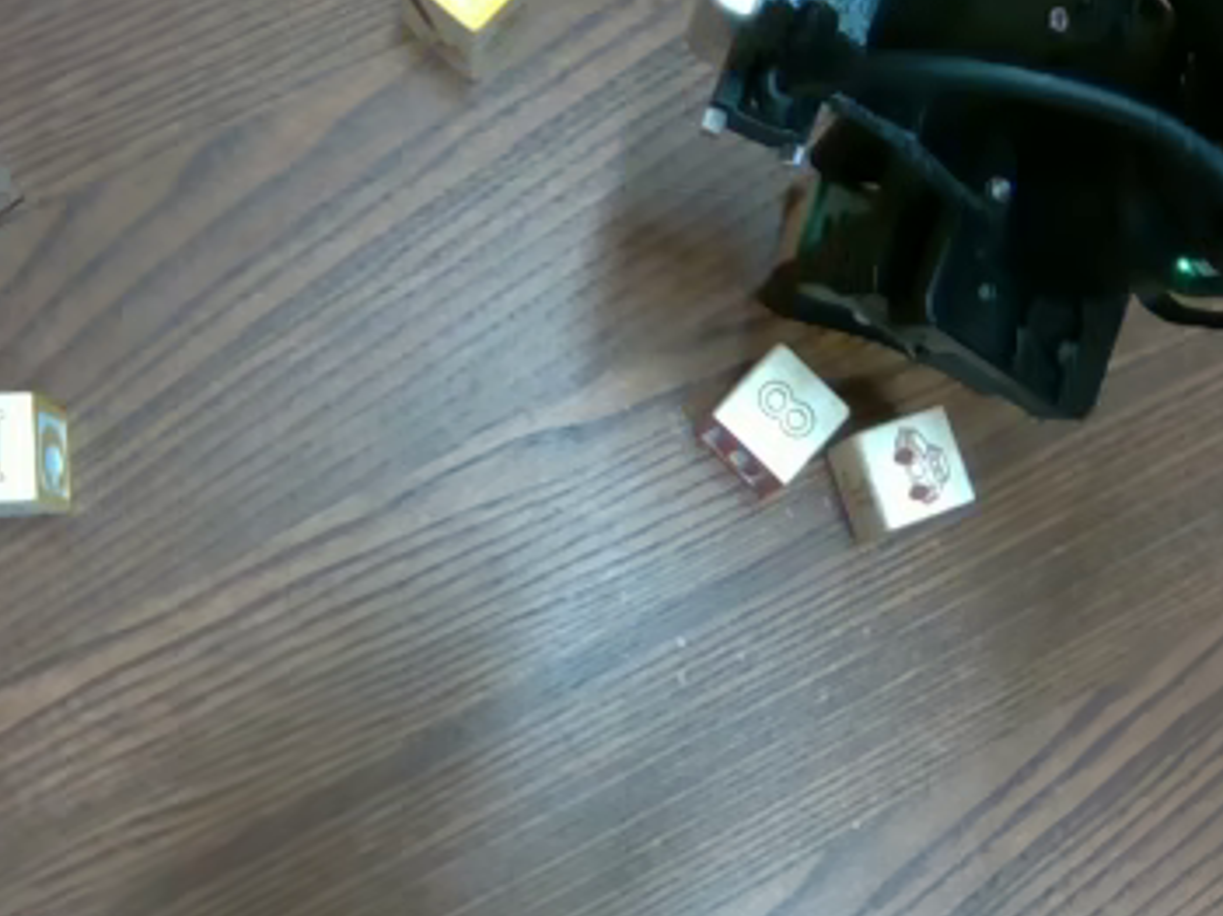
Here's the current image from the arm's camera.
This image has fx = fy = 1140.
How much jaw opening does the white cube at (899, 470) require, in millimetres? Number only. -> 36
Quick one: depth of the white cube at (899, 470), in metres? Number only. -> 0.335
